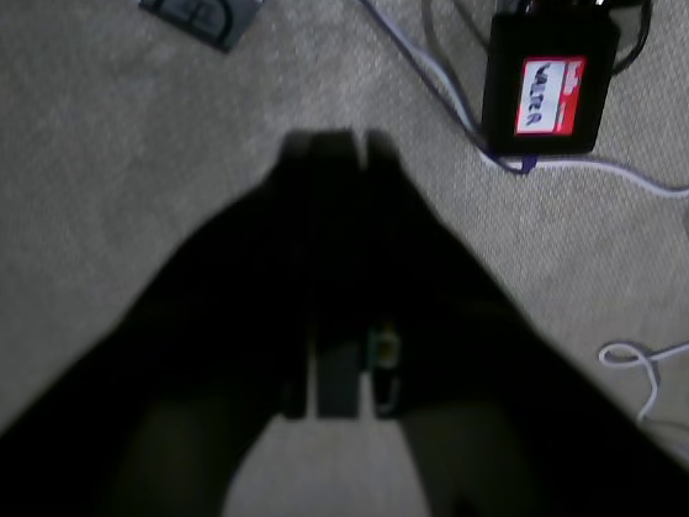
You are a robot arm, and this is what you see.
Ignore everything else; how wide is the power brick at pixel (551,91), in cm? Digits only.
10.5
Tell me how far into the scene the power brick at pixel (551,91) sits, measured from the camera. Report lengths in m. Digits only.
0.584
